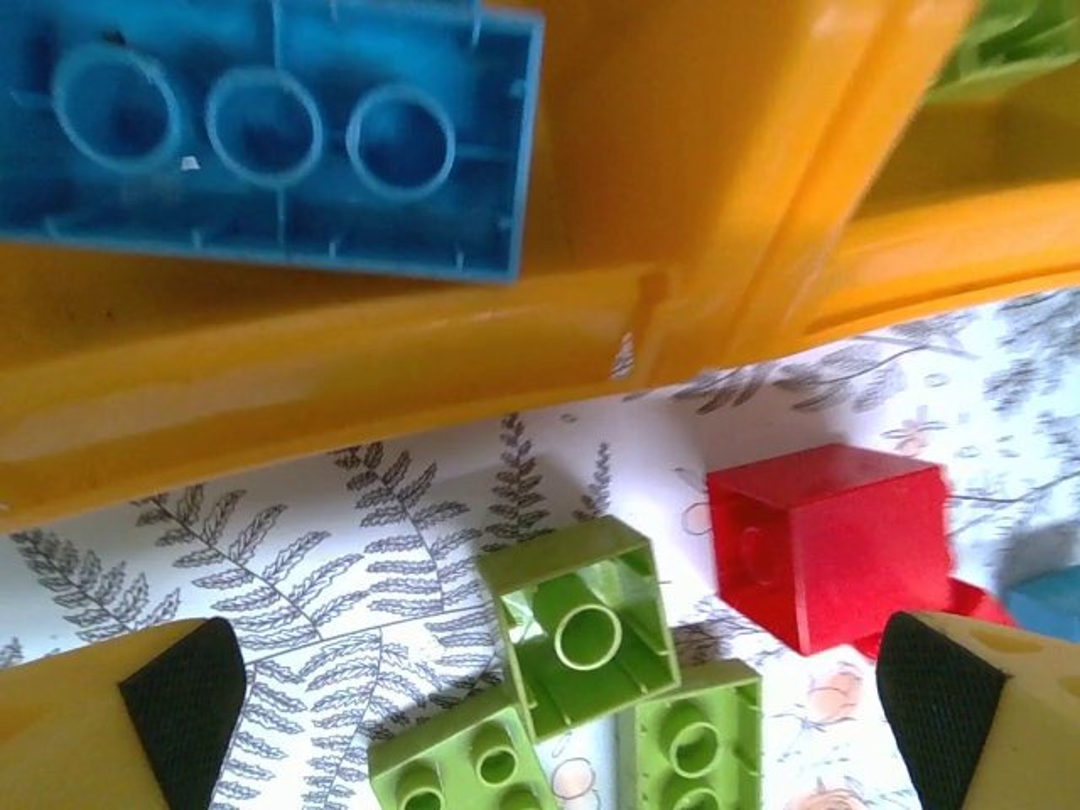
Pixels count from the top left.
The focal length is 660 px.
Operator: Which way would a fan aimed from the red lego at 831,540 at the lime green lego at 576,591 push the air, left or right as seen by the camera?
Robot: Left.
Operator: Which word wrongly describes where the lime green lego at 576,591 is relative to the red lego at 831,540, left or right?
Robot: Right.
